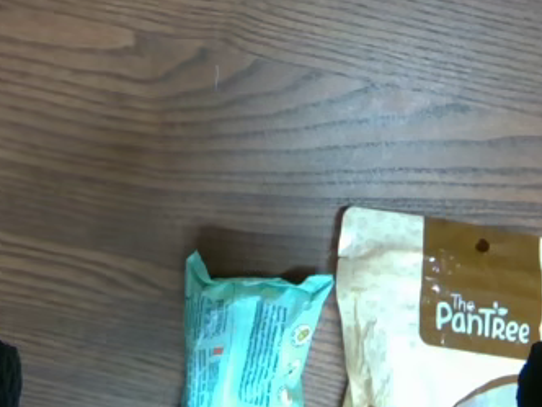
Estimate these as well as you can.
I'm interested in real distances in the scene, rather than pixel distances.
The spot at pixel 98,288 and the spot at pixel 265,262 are 9.4 cm apart.
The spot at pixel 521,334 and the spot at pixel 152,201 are 20.8 cm apart.
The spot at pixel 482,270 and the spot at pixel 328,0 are 16.6 cm apart.
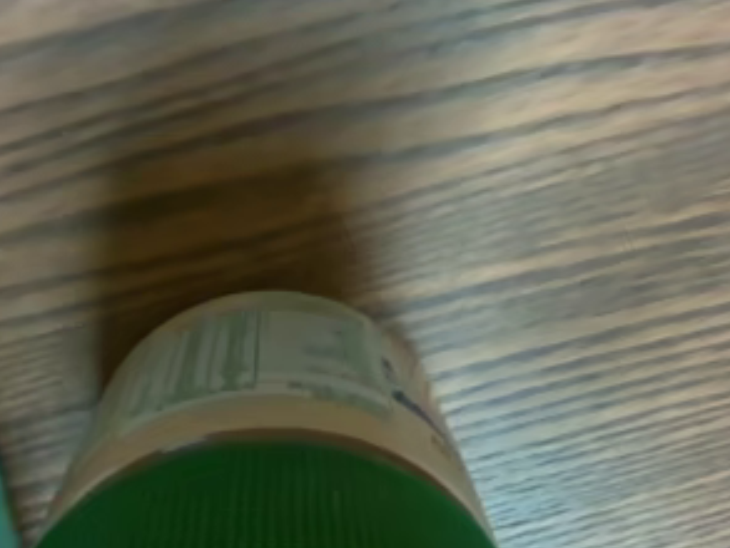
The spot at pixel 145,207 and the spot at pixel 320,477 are 7.6 cm apart.
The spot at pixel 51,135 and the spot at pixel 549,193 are 9.1 cm apart.
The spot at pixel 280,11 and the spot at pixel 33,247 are 6.1 cm apart.
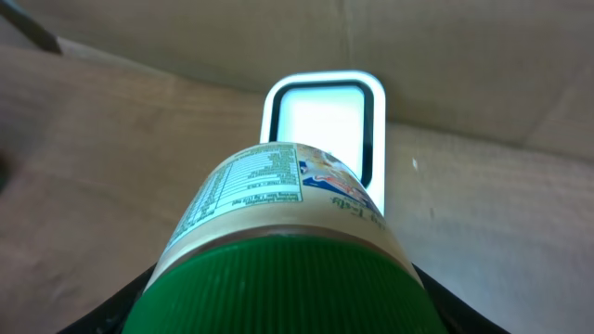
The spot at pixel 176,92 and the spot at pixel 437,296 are 38.9 cm apart.
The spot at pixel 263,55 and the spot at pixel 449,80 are 17.1 cm apart.
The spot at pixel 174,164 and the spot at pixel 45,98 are 29.3 cm apart.
